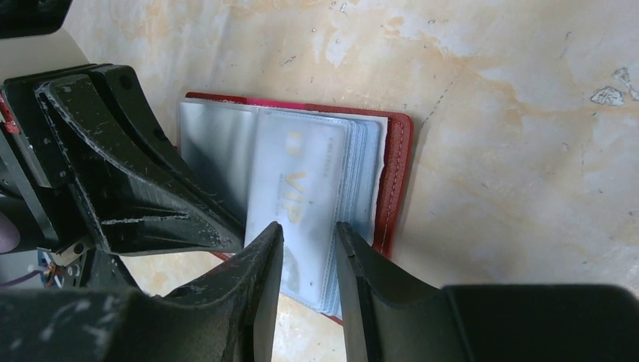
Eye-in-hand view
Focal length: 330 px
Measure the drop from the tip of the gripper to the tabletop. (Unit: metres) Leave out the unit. 0.020
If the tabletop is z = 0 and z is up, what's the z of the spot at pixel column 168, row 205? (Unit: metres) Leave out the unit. 0.040
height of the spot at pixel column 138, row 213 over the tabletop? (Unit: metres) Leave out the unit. 0.049
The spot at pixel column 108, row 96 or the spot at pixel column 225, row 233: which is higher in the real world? spot at pixel column 108, row 96
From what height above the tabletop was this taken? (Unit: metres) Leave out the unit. 0.138
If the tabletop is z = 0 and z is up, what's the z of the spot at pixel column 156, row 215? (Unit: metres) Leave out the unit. 0.044
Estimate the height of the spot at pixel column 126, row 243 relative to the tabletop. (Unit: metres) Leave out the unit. 0.049
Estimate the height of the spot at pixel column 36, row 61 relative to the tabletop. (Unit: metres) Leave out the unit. 0.089
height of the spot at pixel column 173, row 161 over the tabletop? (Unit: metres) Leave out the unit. 0.036
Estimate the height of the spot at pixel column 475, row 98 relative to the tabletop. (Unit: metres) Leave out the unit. 0.000
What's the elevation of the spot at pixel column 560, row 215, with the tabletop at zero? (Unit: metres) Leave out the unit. 0.000
